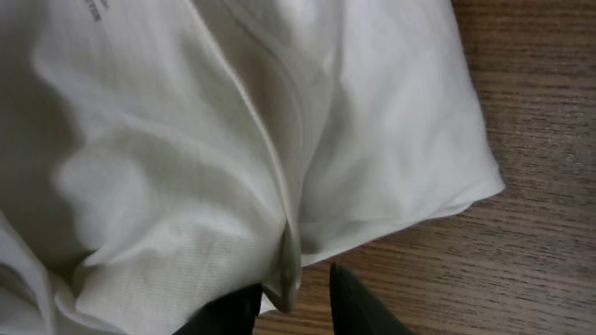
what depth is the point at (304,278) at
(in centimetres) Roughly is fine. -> 12 centimetres
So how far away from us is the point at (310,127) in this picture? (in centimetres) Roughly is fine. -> 10 centimetres
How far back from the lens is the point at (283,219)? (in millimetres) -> 96 millimetres
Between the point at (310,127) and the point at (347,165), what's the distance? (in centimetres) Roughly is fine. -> 2 centimetres
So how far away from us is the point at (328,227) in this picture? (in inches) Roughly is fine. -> 4 inches
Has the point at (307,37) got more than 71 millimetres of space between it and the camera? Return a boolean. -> True
